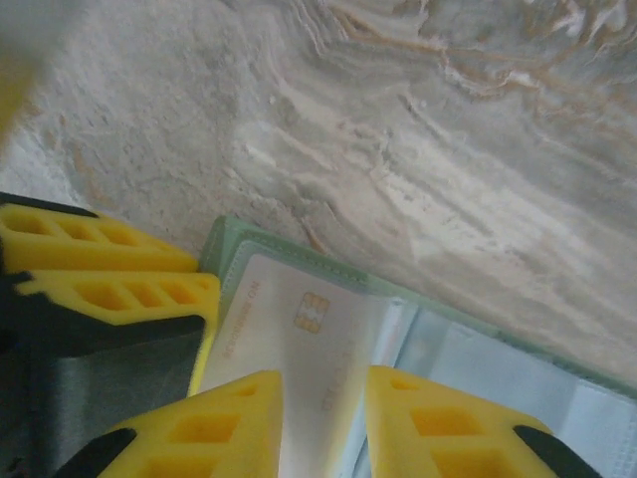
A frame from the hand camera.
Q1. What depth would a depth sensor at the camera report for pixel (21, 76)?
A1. 0.162 m

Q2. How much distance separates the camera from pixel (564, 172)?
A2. 0.121 m

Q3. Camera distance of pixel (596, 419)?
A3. 0.115 m

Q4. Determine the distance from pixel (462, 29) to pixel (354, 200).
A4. 0.068 m

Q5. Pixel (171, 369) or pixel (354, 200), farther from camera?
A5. Pixel (354, 200)

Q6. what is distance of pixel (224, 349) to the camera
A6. 0.134 m

